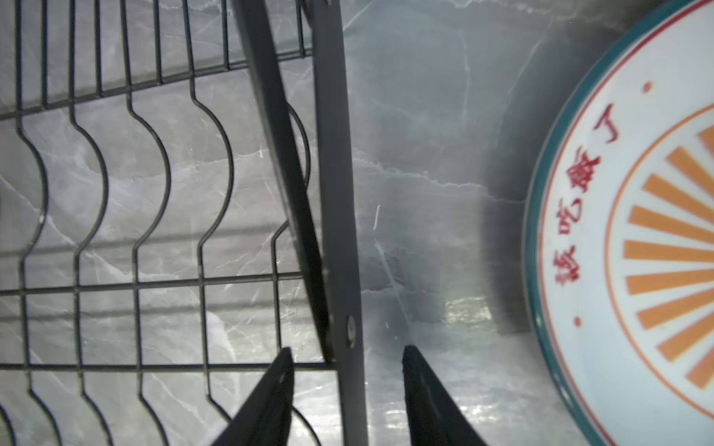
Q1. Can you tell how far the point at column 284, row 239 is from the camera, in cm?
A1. 13.5

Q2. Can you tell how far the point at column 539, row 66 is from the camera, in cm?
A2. 11.6

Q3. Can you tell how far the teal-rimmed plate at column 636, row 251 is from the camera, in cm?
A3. 10.4

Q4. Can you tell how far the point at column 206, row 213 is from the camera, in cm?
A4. 14.2

